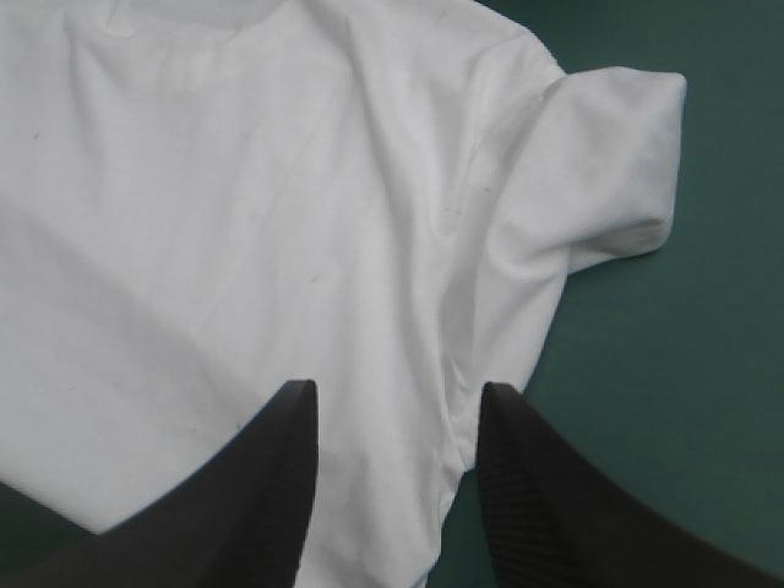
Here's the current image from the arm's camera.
wrist camera vertical offset from the tool axis to the sleeve at 613,161
In millimetres, please. Roughly is fine. Number only. Count up as positive.
20
For the sleeve at 613,161, what's the left/right correction for the gripper, in millimetres? Roughly is fine. Number only. Positive means left.
-98
how far do I still have to push forward to be even with the sleeve at 613,161
In millimetres, please. Roughly is fine. Number only.
170
